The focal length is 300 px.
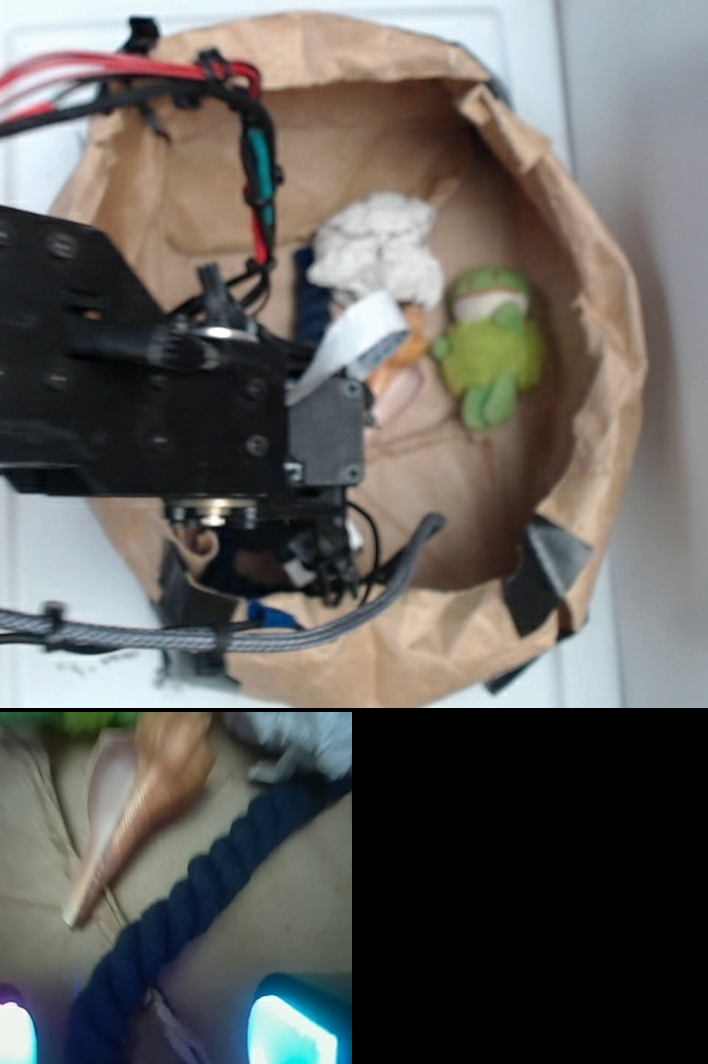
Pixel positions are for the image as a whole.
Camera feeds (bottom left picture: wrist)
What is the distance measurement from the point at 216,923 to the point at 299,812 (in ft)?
0.165

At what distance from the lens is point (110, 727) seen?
4.44 inches

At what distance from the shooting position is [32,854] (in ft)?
0.355

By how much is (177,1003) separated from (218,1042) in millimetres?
21

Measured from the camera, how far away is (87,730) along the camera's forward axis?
0.360ft

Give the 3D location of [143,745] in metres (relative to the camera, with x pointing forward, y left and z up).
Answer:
(0.102, 0.011, 0.049)

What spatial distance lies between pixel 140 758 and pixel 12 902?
2.78 inches

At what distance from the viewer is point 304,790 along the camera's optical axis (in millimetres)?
114

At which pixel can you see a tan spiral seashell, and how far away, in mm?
(146, 788), 103 mm

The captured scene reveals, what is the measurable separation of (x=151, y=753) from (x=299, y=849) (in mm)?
68

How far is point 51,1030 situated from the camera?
0.100 m

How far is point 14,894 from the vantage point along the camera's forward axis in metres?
0.106

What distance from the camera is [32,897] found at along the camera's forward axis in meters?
0.106

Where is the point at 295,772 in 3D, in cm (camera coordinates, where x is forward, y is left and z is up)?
(11.3, -4.4, 4.2)

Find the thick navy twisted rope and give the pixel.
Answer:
[220, 869]

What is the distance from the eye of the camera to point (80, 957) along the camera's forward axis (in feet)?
0.346
